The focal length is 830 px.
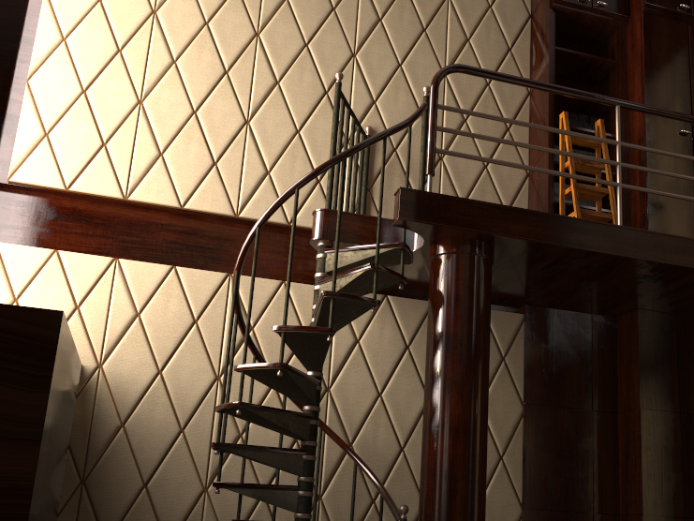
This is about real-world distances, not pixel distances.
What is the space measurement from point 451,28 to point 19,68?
2.64 metres

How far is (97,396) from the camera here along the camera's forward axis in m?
4.31

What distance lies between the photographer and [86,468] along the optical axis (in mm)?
4202

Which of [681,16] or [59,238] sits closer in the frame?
[59,238]

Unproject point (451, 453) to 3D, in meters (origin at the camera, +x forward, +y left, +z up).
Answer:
(3.71, -0.47, -0.87)

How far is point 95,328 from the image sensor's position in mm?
4410

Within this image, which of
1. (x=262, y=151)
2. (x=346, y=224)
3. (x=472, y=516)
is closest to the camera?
(x=472, y=516)

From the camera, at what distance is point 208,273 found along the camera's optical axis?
4.63m

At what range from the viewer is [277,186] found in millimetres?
4879

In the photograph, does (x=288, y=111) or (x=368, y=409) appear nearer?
(x=368, y=409)

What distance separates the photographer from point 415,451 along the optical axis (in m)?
4.63

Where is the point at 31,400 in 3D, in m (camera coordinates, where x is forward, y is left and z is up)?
(3.09, 1.15, -0.51)

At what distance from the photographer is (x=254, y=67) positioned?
5.07 meters

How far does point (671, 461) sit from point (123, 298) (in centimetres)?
324

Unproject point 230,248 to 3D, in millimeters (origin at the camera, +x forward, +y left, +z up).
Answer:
(4809, 661, 65)

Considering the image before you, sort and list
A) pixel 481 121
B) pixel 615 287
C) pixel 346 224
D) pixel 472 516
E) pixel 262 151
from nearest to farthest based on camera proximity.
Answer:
pixel 472 516 → pixel 346 224 → pixel 615 287 → pixel 262 151 → pixel 481 121

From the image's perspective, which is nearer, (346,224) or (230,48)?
(346,224)

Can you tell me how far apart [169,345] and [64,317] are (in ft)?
4.09

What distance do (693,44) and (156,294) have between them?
3.77 metres

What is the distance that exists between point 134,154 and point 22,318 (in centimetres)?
176

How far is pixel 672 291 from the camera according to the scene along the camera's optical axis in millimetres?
4583

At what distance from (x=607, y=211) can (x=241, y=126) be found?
230 cm

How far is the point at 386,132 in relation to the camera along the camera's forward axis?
4065mm
